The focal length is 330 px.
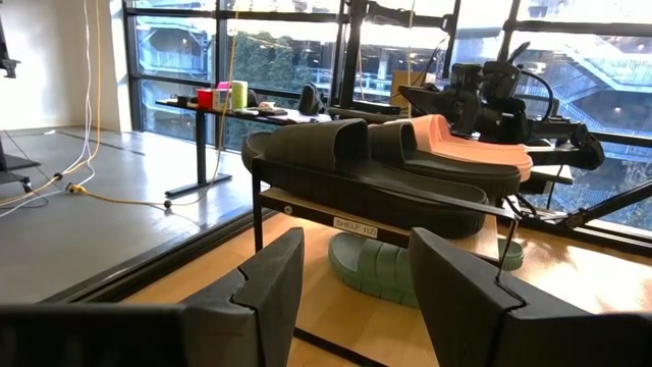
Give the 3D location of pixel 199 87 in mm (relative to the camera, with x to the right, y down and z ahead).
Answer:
(-1641, -1266, 4149)

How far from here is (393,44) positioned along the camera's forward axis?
2865 millimetres

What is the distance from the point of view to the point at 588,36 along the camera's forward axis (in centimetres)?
239.7

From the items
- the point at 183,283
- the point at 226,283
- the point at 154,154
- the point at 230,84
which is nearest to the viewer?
the point at 226,283

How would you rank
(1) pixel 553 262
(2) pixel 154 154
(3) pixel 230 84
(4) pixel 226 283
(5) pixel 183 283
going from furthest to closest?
(2) pixel 154 154, (3) pixel 230 84, (1) pixel 553 262, (5) pixel 183 283, (4) pixel 226 283

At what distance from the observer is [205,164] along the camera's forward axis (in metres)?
3.050

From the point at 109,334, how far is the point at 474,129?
643mm

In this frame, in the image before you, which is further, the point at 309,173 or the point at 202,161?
the point at 202,161

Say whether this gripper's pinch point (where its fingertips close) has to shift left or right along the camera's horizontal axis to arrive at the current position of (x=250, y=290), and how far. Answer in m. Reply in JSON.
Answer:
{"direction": "left", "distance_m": 0.026}

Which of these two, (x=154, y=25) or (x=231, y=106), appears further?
(x=154, y=25)

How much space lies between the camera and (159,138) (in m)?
4.588

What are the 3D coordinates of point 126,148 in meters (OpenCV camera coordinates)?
(-2.455, -0.474, 3.974)

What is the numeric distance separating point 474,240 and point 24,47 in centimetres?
530.1

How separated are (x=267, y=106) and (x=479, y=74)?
2.171 m

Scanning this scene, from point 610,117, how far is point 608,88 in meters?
0.222

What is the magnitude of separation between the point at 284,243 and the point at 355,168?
7.79 inches

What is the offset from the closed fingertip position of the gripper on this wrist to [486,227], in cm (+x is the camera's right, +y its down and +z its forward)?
(11.1, 1.2, 14.3)

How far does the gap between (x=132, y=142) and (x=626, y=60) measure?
5.073 meters

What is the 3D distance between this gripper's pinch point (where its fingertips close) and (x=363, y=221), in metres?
0.150

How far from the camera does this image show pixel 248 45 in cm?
367.4

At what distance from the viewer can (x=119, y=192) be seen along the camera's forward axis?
106.76 inches

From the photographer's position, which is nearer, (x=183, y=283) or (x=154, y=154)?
(x=183, y=283)

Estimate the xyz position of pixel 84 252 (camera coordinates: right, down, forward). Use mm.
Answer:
(-1409, 373, 1877)

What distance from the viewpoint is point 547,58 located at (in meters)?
2.524

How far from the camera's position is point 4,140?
3.522 meters

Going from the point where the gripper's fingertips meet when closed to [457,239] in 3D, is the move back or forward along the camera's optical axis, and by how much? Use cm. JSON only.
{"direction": "forward", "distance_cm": 13.0}

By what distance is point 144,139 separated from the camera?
14.735ft
